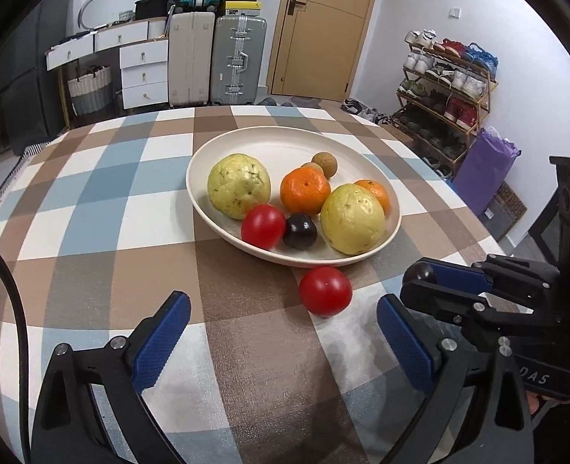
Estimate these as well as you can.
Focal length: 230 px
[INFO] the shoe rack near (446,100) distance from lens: 1.08 m
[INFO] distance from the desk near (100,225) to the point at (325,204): 0.19 m
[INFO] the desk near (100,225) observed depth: 0.16 m
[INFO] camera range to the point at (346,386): 0.11 m
